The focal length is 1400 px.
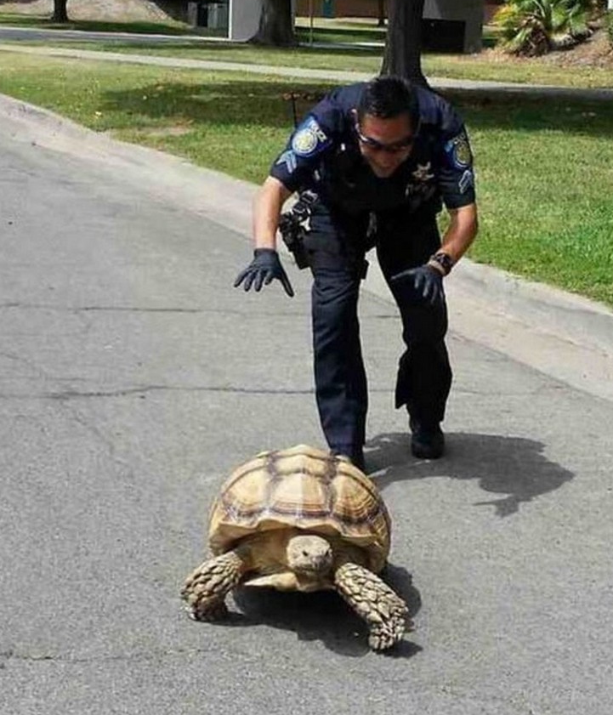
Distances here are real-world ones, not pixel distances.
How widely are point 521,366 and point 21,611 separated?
390 centimetres

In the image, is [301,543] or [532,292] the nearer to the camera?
[301,543]

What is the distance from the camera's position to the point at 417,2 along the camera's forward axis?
2116cm

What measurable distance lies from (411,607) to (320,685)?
61 cm

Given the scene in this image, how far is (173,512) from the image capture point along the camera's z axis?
503 cm

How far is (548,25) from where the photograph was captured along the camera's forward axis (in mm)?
36069

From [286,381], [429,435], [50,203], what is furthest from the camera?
[50,203]

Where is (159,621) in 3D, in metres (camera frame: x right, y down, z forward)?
(-0.43, 0.78, 4.12)

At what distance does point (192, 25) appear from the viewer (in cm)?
6404

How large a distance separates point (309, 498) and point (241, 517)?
206 millimetres

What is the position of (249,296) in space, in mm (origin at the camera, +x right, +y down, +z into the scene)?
(-362, -389, 8896)

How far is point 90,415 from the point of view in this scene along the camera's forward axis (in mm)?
6188

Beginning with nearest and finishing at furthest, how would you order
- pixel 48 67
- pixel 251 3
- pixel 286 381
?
pixel 286 381 < pixel 48 67 < pixel 251 3

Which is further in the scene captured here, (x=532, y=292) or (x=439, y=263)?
(x=532, y=292)

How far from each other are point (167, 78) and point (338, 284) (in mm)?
20456

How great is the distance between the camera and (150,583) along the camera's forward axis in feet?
14.4

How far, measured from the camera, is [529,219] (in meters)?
10.7

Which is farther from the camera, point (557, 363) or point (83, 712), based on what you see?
point (557, 363)

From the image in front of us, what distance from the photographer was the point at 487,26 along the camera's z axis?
5970 cm

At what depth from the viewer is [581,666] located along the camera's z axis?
3.91m

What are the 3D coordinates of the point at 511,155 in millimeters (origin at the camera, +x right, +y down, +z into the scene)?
(2163, -2136, 14731)

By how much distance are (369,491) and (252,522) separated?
1.35 feet

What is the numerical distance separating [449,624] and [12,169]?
1132cm
